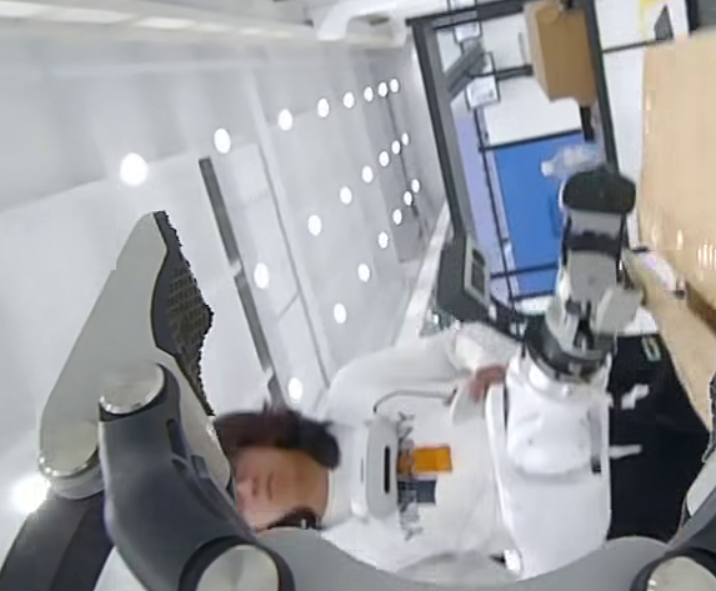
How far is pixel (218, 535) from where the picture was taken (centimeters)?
Somewhere near 8 cm.

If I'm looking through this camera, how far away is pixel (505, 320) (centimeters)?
The depth is 49 cm.

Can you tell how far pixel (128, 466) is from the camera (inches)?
Close to 3 in.

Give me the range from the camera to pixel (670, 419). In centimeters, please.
It's 84 cm away.

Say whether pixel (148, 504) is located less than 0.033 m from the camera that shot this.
no

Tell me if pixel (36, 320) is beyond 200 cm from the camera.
yes

